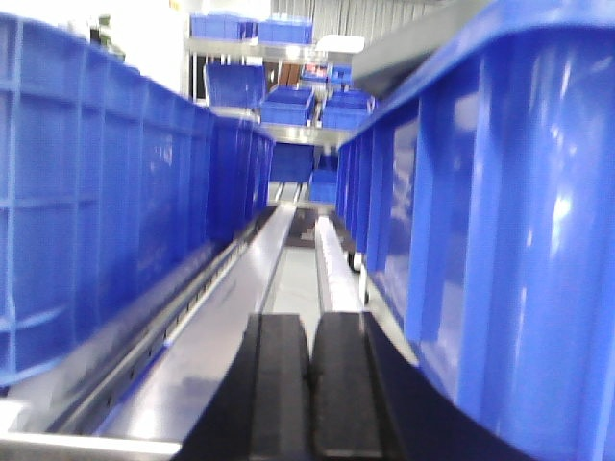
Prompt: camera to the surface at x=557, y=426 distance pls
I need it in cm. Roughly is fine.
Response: 17cm.

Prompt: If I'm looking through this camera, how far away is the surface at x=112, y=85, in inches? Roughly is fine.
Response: Its depth is about 11in.

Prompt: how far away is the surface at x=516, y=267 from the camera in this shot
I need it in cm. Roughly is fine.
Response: It's roughly 17cm from the lens.

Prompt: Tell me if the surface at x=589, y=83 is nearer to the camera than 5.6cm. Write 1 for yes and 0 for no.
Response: 0

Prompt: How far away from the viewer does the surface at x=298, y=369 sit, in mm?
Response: That's 90mm.

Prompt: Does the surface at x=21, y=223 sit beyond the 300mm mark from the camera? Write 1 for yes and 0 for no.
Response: 0

